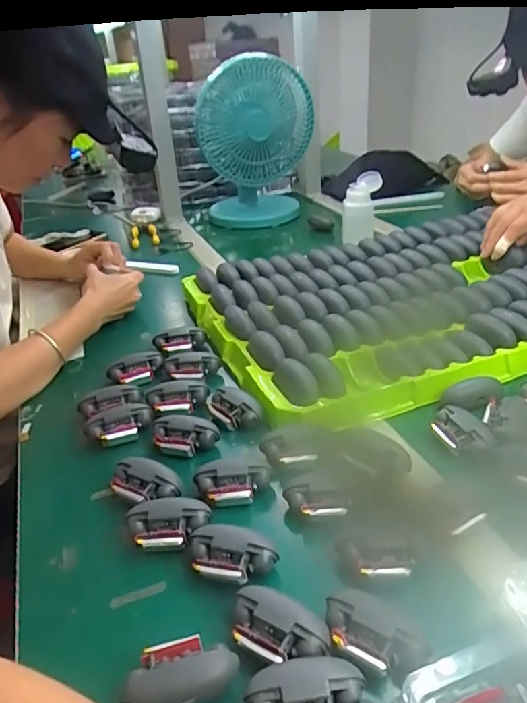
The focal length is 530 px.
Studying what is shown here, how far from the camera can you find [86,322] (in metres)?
0.65

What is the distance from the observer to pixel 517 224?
0.71 metres

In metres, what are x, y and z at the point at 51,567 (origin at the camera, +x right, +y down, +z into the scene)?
(-0.158, 0.162, 0.400)

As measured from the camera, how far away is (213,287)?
0.68 m

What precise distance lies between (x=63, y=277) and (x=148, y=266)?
0.13 metres

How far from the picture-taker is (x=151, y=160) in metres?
0.66

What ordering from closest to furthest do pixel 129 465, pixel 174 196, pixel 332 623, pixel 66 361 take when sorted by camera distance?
1. pixel 332 623
2. pixel 129 465
3. pixel 66 361
4. pixel 174 196

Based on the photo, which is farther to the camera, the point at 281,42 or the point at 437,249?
the point at 281,42

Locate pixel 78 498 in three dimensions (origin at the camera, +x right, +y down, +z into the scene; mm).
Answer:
(-157, 124, 453)

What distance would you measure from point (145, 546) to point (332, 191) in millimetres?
934

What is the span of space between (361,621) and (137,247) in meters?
0.75

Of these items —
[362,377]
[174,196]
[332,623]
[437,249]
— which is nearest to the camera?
[332,623]

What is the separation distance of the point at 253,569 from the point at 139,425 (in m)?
0.20

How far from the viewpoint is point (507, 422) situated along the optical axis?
1.568ft

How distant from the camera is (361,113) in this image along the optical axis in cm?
221.1

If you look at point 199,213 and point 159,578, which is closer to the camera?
point 159,578

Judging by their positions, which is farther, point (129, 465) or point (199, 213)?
point (199, 213)

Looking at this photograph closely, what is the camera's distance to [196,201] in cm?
109.1

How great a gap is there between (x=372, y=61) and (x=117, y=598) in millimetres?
2120

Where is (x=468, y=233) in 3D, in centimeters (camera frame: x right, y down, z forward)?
(32.0, -18.5, 83.6)

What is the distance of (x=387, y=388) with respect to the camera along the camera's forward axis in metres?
0.52

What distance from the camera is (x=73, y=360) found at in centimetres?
63.8

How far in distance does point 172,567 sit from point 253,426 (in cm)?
16.1
